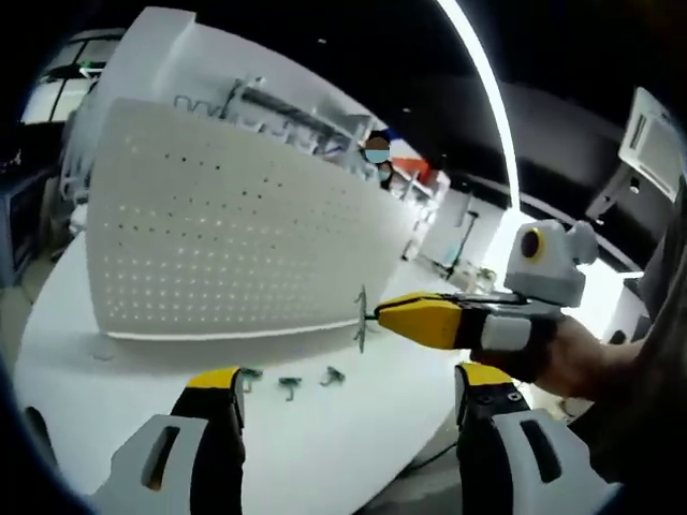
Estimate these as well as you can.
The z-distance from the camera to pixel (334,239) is 459 millimetres.
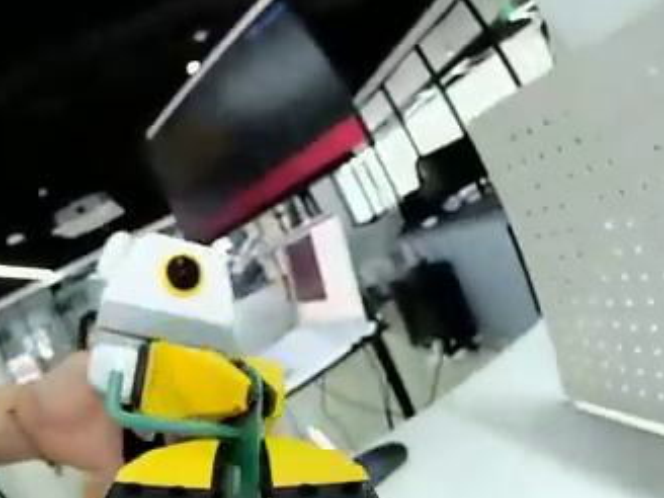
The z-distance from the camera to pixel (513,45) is 3353 millimetres.
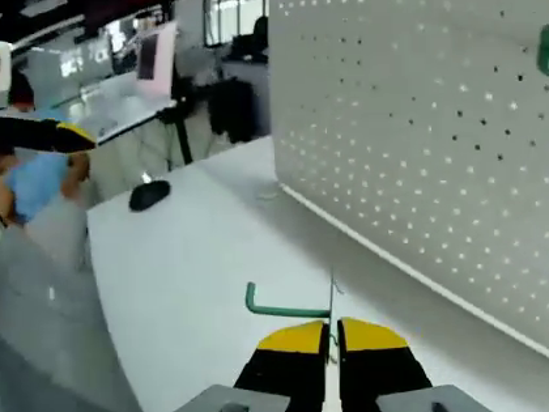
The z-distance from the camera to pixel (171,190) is 572 millimetres.
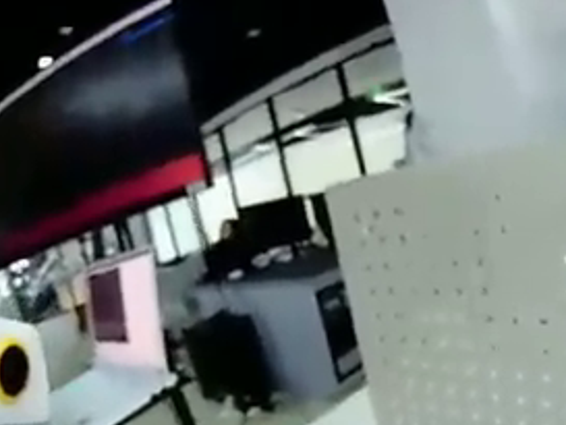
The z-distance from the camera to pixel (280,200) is 3267 millimetres.
